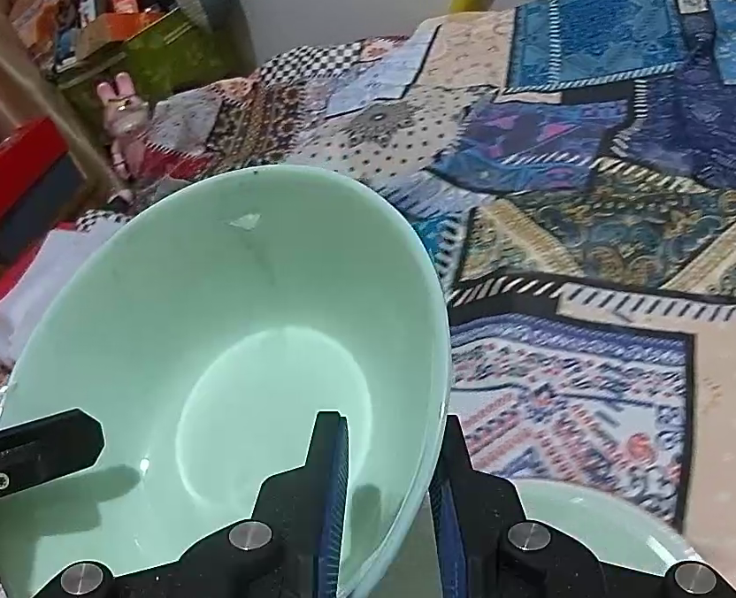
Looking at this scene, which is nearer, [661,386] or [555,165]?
[661,386]

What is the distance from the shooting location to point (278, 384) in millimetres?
169

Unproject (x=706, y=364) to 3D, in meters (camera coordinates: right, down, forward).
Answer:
(0.186, 0.036, 0.259)

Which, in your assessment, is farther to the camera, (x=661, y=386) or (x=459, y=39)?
(x=459, y=39)

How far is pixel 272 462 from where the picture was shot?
6.16 inches

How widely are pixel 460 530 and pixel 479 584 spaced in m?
0.011

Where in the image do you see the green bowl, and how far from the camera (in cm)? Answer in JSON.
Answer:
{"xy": [236, 358], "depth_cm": 18.1}

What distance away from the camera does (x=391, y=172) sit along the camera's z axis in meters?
0.618

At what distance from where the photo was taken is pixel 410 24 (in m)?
1.531

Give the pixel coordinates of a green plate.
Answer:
(581, 526)

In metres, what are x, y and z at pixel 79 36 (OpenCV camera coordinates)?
(-0.862, -0.779, 1.329)

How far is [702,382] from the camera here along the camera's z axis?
9.88 inches

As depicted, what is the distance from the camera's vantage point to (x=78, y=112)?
153.6cm

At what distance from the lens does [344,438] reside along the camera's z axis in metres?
0.112

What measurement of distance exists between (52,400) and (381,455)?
0.111 metres

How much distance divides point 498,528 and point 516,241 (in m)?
0.305

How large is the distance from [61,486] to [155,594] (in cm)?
11.1

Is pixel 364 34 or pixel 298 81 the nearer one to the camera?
pixel 298 81

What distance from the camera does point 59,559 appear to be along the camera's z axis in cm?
13.7
